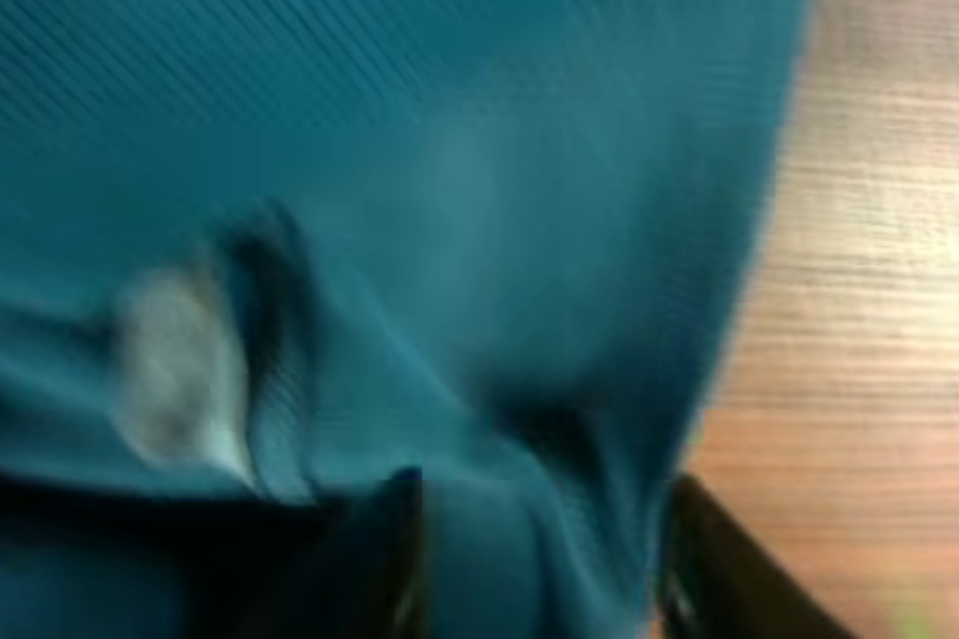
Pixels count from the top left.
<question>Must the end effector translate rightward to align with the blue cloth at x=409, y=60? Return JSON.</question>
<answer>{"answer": false}</answer>
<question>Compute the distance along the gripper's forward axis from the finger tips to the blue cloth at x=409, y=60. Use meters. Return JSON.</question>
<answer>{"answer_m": 0.050}</answer>
